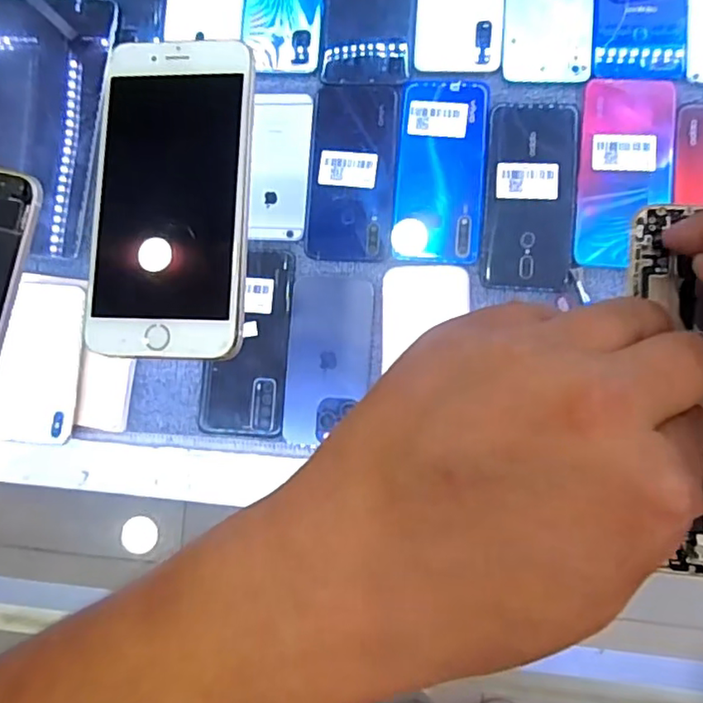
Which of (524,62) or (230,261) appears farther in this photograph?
(524,62)

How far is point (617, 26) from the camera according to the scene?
1.613 feet

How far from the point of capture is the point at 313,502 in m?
0.168

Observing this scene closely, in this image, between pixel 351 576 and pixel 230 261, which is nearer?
pixel 351 576

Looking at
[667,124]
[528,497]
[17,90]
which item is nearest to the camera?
[528,497]

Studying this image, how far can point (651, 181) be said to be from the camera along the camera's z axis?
0.484 metres

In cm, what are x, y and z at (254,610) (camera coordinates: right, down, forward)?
(-2.4, 6.5, 15.5)

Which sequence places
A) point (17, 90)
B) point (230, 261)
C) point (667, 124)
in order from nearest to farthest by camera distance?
point (230, 261), point (667, 124), point (17, 90)

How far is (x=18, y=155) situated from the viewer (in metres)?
0.552

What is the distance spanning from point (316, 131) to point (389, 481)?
0.436 metres

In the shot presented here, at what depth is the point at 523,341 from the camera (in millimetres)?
164

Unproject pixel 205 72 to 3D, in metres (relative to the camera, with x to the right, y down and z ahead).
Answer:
(-0.062, -0.119, 0.248)

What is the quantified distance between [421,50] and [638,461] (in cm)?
47.3

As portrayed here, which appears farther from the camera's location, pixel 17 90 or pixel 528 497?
pixel 17 90

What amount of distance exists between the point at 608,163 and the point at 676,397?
388mm

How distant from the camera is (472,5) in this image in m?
0.510

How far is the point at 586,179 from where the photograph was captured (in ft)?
1.612

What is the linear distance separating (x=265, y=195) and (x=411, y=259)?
14.2 centimetres

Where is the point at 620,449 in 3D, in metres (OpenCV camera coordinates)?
(0.065, 0.023, 0.145)

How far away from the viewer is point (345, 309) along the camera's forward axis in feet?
1.712

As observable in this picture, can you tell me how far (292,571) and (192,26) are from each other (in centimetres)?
54.2

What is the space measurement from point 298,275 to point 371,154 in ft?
0.408

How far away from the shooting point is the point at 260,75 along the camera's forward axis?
533 millimetres
